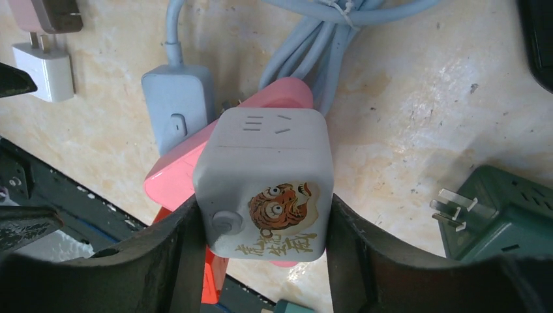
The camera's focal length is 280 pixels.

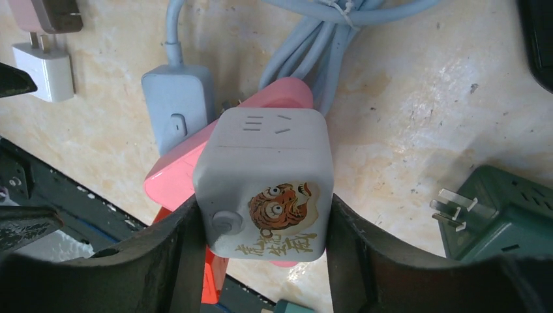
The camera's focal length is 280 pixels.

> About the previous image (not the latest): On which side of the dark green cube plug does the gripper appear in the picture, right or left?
Left.
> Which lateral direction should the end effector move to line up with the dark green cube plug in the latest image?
Right.
